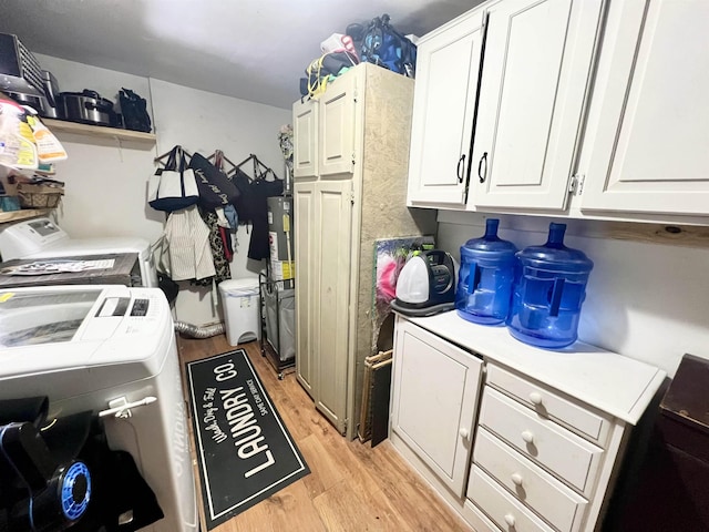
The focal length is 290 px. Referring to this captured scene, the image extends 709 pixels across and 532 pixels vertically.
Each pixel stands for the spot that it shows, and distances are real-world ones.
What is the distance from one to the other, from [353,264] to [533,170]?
2.84 feet

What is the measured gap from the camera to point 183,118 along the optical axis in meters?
2.50

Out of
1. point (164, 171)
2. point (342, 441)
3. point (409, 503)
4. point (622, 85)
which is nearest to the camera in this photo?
point (622, 85)

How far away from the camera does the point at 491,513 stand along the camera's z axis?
1.17 m

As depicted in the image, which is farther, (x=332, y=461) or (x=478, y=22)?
(x=332, y=461)

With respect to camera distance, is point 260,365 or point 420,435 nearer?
point 420,435

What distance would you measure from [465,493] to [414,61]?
2.09m

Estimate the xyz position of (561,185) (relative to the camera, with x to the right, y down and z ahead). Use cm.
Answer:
(71, -28, 98)

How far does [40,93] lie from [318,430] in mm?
2630

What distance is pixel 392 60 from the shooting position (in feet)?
4.63

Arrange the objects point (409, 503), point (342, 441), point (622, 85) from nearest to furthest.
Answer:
point (622, 85) < point (409, 503) < point (342, 441)

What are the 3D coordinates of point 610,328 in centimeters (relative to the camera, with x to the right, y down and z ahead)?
(105, 26, 117)

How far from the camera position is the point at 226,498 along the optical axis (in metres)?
1.38

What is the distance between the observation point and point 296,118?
1.83 meters

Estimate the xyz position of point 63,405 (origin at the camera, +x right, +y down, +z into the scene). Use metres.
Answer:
(-0.63, 0.30, 0.62)

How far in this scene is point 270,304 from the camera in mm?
2398

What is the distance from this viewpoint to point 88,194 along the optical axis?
2.27 meters

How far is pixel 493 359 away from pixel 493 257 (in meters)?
0.51

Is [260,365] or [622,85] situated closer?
[622,85]

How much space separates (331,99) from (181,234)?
5.95ft

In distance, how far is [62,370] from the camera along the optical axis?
2.00 feet

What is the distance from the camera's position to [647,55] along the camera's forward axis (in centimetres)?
79

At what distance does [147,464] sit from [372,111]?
59.2 inches
